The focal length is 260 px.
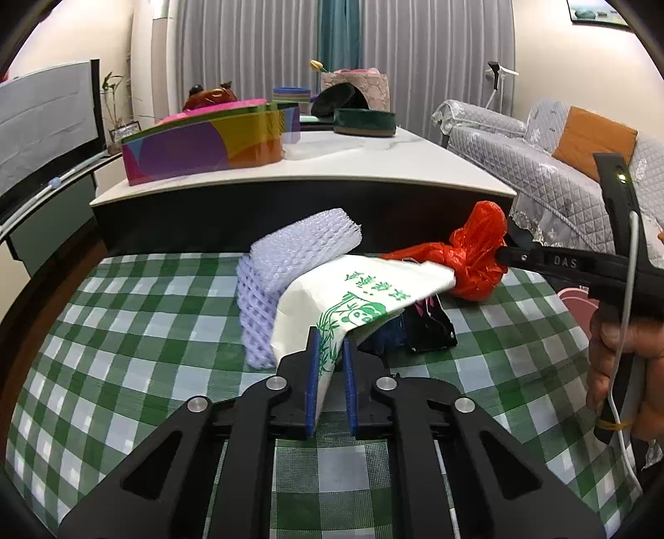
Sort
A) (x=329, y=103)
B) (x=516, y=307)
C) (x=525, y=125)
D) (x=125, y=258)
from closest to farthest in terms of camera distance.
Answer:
(x=516, y=307), (x=125, y=258), (x=329, y=103), (x=525, y=125)

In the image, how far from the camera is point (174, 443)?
0.05 meters

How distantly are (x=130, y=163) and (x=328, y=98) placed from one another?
1.717 feet

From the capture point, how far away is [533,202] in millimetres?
705

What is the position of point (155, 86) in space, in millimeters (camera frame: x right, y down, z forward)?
(-1235, -1288, 1100)

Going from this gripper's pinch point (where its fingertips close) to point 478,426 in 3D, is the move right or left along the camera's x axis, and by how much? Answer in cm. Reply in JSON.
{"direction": "right", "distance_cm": 4.2}

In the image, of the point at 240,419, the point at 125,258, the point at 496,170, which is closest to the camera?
the point at 240,419

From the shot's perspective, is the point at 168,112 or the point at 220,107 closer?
the point at 220,107

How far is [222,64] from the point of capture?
140.5 cm

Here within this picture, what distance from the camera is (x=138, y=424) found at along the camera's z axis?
129mm

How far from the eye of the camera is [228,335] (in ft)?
0.69

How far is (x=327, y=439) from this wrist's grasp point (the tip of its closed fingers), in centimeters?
7.9

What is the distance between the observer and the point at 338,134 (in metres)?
0.50

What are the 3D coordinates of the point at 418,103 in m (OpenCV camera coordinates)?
(0.700, -1.367, 1.680)

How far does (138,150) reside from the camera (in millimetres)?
241

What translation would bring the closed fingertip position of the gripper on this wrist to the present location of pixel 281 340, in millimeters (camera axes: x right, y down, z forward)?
(-35, 14, 39)

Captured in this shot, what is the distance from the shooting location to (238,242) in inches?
11.45

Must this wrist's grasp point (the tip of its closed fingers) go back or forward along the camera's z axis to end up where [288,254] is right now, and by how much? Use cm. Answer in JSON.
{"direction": "forward", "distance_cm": 7.3}

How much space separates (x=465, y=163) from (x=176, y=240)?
44.7 centimetres

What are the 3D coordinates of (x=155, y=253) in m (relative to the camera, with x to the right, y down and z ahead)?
(-0.250, -0.025, 0.299)

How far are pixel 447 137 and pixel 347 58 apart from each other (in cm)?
97.1

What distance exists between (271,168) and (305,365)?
23.9 cm

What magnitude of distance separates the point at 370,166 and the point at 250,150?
140 millimetres

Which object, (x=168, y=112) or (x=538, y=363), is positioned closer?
(x=538, y=363)

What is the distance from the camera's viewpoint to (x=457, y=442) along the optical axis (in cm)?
5.4

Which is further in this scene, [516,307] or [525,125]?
[525,125]

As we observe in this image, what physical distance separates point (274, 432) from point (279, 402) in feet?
0.03
